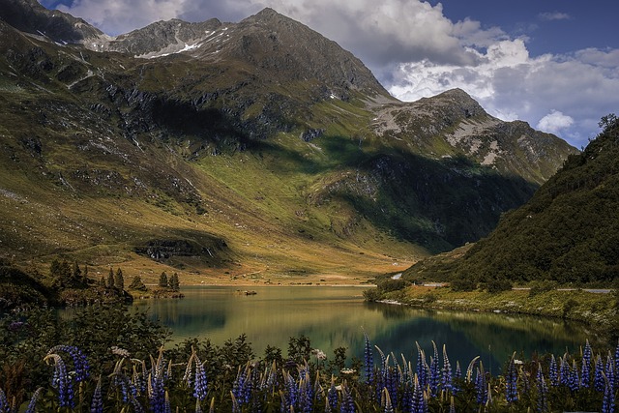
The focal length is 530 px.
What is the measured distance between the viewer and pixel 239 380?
1355 centimetres

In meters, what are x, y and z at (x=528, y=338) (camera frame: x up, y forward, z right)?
(-16.26, 66.00, 27.09)

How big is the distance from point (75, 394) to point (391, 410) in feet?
25.2

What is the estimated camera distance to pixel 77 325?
82.2ft

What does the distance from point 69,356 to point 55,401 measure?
15.4 ft

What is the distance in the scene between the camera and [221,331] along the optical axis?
209 feet

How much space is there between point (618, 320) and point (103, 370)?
186 feet

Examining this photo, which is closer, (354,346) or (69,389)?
(69,389)

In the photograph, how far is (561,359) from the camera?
59.6ft

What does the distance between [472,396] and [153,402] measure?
28.0 feet

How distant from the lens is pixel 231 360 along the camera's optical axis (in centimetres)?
2344

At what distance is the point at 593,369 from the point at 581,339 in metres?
45.9

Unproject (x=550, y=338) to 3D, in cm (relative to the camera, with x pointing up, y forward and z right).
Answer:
(-1605, 6512, 2944)

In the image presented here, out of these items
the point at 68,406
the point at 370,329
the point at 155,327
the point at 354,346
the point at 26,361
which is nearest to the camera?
the point at 68,406

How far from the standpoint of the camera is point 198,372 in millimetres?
12719

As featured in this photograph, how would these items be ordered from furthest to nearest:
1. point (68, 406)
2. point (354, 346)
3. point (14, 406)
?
point (354, 346) → point (68, 406) → point (14, 406)

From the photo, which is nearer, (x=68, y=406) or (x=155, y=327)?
(x=68, y=406)

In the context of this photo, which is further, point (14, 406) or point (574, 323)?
point (574, 323)

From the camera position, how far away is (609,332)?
54.7 m

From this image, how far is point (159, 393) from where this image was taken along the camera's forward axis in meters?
12.0

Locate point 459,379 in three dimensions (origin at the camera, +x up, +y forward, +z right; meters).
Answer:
(-4.81, 14.82, 4.18)

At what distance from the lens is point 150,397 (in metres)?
11.8

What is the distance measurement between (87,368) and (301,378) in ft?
20.7
